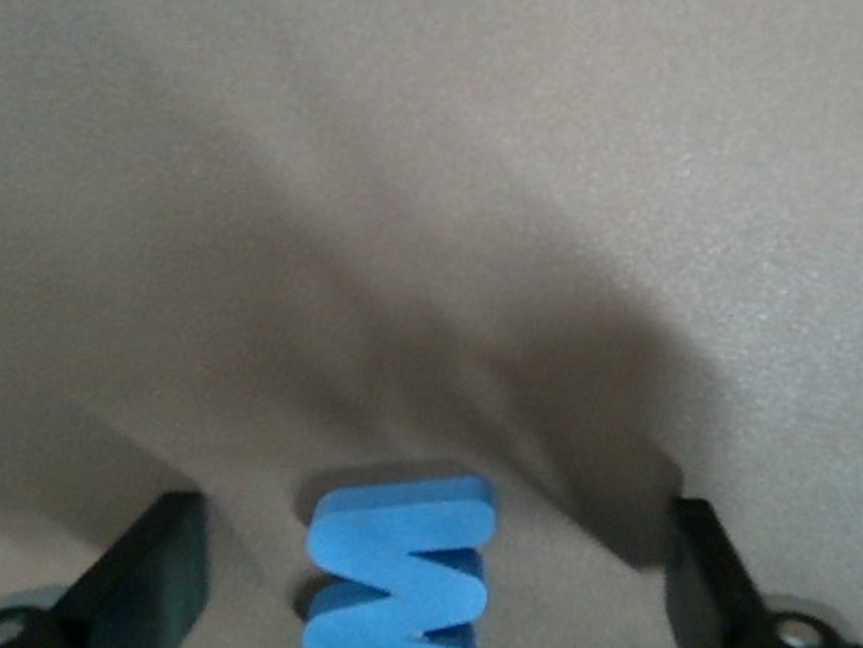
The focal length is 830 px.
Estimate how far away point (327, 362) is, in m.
0.136
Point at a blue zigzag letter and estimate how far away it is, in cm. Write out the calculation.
Position in the image: (391, 621)
Endpoints: (324, 568), (483, 585)
Span in the image = sqrt((483 - 324)^2 + (585 - 568)^2) = 160 px
Real span ≈ 2.7 cm
Distance = focal length * real span / span in the image = 830 * 2.7 / 160 = 14.0 cm
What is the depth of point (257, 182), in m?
0.129
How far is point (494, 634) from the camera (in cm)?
15.1
